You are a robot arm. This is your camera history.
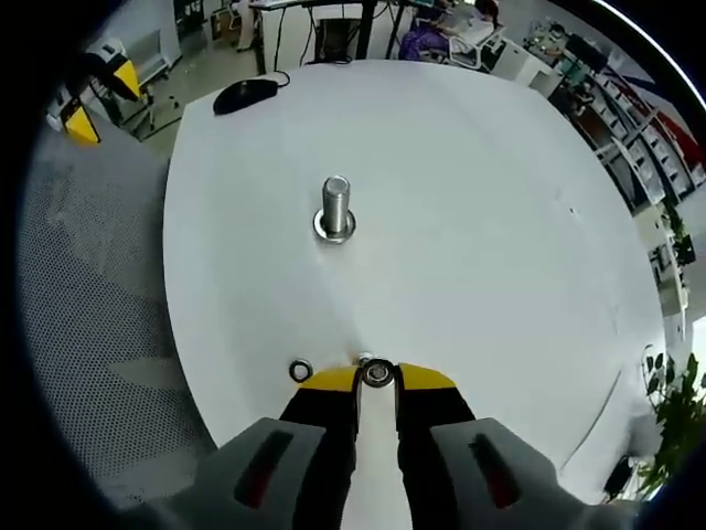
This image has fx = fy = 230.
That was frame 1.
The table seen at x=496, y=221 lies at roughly 0.253 meters from the camera.
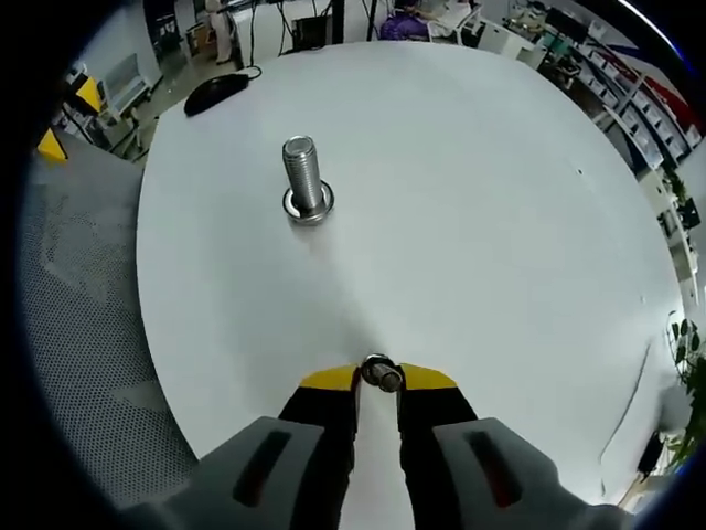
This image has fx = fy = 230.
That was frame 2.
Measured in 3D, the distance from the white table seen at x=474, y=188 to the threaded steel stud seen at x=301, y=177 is 0.160 meters.
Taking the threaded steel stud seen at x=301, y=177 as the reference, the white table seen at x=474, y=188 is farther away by 0.070 meters.
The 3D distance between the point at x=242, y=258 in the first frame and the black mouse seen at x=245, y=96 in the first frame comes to 0.284 meters.
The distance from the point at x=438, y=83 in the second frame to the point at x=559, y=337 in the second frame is 0.388 meters.
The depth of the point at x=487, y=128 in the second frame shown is 0.245 meters.
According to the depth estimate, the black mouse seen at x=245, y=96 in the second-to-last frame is 0.262 meters from the camera.
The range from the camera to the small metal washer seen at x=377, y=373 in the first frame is 0.125 meters.
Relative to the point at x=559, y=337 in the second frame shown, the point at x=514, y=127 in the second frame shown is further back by 0.105 meters.
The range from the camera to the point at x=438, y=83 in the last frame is 0.282 meters.
